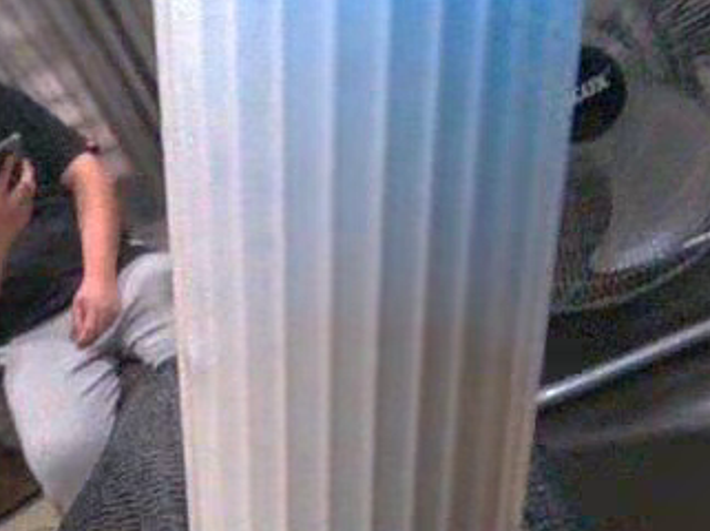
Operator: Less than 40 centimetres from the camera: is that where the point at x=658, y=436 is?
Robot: nope
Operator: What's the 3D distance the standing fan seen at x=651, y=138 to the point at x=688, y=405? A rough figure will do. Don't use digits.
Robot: twenty-seven centimetres
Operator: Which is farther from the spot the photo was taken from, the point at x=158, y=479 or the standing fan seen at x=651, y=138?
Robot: the standing fan seen at x=651, y=138
